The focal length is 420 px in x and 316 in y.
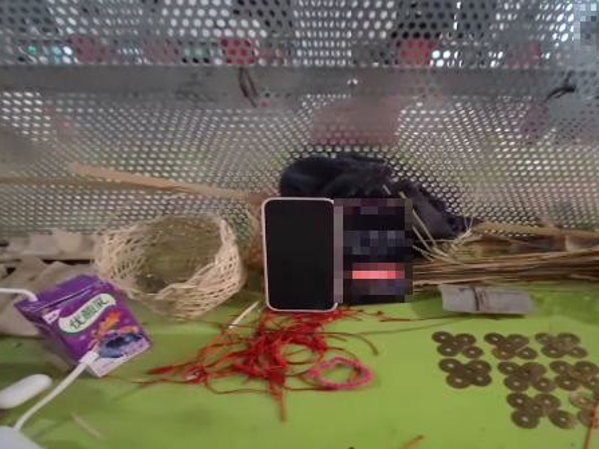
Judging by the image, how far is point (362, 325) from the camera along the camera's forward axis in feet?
1.43

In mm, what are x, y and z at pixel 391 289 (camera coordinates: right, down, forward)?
(104, 96, 463)

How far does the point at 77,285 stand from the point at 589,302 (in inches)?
21.09

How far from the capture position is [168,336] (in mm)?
449

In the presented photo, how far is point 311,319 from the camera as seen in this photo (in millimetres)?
452

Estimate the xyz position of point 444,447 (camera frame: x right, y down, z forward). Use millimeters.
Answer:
(110, 227, 273)

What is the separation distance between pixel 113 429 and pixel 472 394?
31.0 centimetres

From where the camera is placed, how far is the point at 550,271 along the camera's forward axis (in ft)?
1.60

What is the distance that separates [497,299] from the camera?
437 millimetres

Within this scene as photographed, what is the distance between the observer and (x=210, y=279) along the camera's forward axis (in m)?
0.43

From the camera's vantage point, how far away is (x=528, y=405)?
0.30 m

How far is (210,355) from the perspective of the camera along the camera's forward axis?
0.41 meters

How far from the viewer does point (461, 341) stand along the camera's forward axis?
397mm

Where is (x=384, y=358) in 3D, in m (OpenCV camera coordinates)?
(0.082, 0.172, 0.381)
